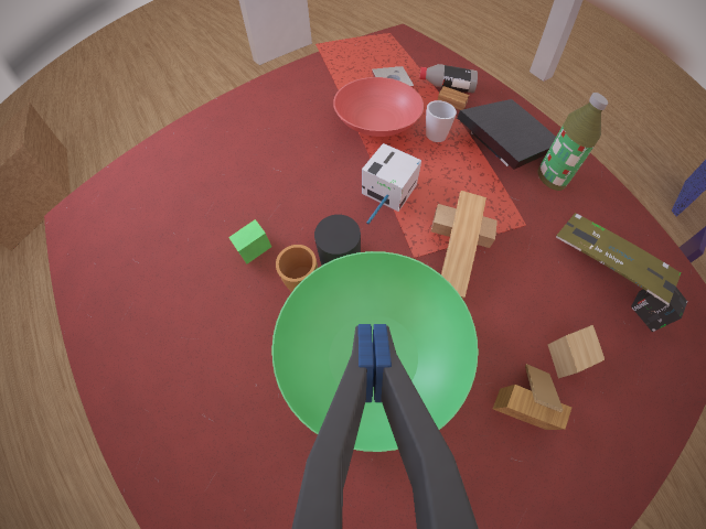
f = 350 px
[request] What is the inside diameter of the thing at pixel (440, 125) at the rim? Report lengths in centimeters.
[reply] 4.9
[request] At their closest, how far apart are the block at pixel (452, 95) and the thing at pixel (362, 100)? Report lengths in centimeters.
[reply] 6.9
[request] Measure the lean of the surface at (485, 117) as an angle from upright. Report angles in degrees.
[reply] 80
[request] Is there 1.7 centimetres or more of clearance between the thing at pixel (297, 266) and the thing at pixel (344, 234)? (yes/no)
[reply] no
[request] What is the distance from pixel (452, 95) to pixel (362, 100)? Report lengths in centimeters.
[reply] 19.7
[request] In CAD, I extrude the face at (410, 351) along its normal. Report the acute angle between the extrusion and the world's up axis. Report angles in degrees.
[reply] 1
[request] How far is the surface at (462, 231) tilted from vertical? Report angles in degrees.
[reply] 74
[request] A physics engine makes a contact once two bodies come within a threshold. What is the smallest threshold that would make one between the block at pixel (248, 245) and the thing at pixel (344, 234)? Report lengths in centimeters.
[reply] 8.0
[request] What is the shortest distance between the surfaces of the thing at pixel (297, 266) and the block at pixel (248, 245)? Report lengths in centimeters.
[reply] 5.2
